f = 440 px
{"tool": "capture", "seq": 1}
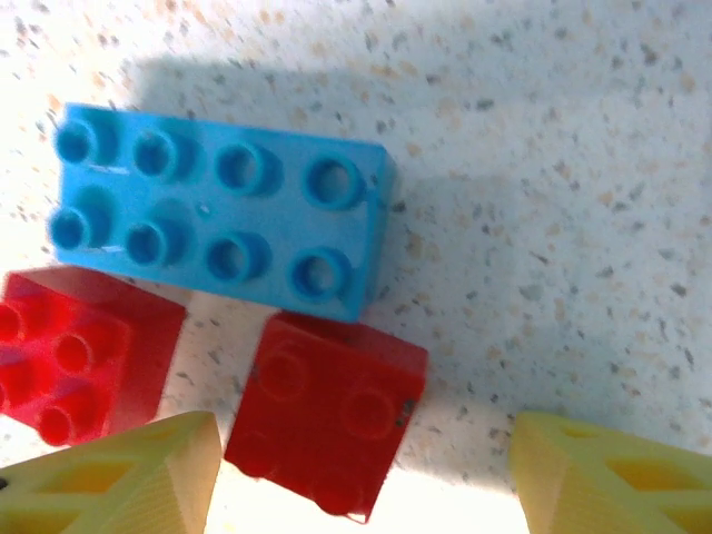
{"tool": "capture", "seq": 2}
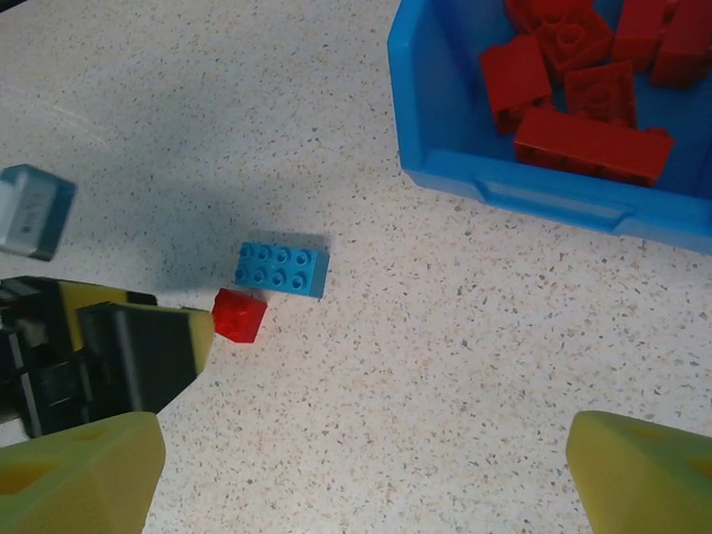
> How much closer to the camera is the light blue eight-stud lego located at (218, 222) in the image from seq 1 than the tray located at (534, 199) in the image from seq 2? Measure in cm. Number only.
14.0
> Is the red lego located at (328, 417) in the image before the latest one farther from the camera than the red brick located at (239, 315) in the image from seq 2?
No.
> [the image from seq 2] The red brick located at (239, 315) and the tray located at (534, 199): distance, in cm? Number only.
20.6
